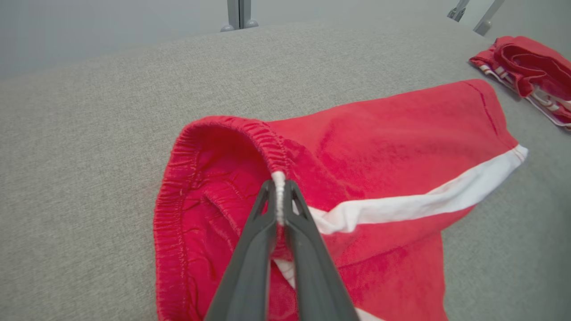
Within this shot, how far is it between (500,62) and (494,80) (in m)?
0.026

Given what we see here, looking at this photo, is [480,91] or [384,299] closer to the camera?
[384,299]

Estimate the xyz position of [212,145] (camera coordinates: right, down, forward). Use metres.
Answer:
(-0.048, -0.017, 0.144)

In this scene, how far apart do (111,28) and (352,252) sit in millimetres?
628

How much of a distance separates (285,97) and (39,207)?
215mm

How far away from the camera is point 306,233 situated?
0.071m

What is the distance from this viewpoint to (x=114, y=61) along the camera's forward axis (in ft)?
0.801

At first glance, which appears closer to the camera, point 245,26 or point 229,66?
point 229,66

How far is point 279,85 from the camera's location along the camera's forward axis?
23.7 centimetres

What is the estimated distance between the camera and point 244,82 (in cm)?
23.4

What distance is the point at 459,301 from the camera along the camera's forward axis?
15.1 centimetres

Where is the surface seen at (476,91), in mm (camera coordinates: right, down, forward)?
(216, -89, 238)

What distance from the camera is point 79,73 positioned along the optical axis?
0.227 metres

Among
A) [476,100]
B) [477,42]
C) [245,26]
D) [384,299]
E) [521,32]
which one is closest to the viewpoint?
[384,299]

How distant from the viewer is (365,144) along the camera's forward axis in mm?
176

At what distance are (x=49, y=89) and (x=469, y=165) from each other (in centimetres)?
41.5

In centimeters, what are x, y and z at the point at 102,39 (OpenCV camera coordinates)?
(-39.5, -28.5, 45.4)

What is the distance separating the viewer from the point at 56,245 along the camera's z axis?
0.434 feet

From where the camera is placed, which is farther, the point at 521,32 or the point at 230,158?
the point at 521,32

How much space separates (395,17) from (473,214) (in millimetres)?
399

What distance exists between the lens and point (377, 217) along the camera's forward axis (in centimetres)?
14.3

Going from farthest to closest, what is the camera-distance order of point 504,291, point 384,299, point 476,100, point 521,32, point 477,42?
point 521,32, point 477,42, point 476,100, point 504,291, point 384,299

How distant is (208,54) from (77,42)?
406 mm
